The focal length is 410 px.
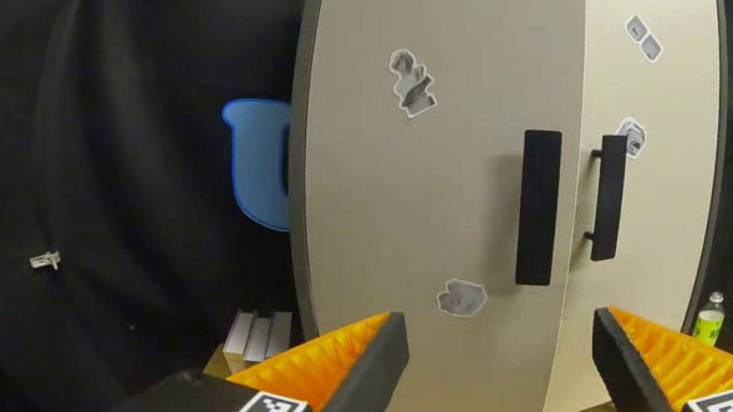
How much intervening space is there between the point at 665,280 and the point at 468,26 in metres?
0.474

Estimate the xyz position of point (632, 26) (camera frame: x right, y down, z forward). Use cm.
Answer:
(31.9, -24.8, 36.0)

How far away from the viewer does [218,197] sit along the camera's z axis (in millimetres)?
913

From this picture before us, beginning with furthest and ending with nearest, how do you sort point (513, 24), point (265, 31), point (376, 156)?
point (265, 31) > point (376, 156) > point (513, 24)

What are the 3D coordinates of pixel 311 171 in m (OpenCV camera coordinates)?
(-0.055, -0.037, 0.396)

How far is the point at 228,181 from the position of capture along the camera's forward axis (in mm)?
909

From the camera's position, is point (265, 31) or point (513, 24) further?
point (265, 31)

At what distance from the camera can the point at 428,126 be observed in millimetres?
353

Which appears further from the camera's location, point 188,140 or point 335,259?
point 188,140

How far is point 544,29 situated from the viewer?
29.5 cm

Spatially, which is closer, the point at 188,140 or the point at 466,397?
the point at 466,397

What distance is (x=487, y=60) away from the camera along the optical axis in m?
0.320

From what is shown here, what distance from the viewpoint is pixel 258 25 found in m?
0.828

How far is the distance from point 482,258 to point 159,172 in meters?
0.794

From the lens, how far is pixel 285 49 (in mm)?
855

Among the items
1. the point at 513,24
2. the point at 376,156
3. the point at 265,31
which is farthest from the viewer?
the point at 265,31

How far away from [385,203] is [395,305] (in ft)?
0.405

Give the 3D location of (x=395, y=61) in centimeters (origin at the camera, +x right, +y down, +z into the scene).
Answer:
(2.2, -15.1, 34.9)

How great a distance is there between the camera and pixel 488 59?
1.048ft

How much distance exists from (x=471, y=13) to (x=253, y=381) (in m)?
0.354

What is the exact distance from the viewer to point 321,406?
0.324 feet

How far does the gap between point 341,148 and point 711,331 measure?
0.899m

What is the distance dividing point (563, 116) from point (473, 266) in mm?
183
